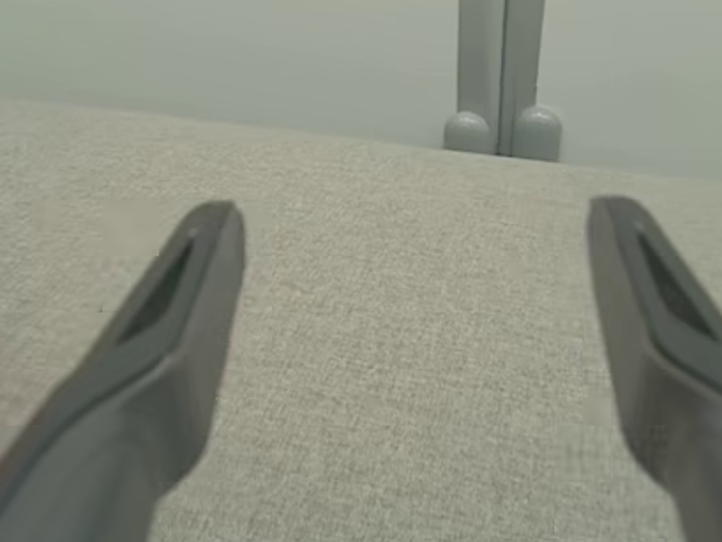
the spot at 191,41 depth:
75.6 centimetres
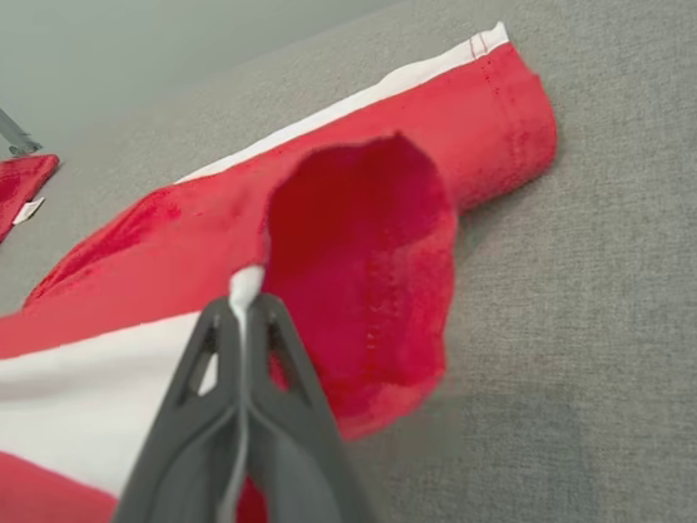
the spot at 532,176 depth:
25.9 centimetres
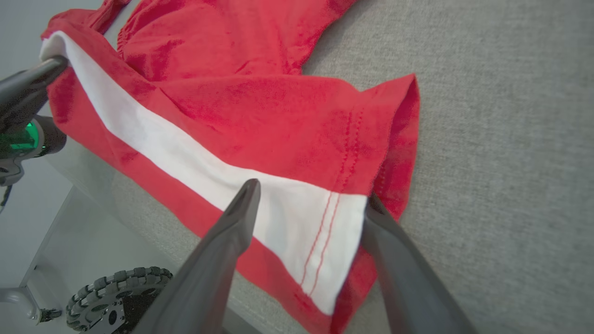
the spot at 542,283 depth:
7.6 centimetres
